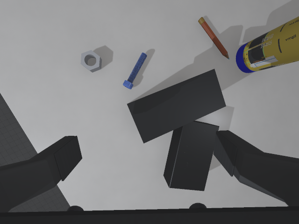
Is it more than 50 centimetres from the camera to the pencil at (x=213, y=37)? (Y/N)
N
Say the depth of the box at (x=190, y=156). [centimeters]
19.3 centimetres
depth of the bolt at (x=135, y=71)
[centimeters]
19.2 centimetres
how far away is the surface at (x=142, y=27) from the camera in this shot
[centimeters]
20.0 centimetres
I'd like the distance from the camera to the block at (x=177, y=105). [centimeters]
14.7 centimetres
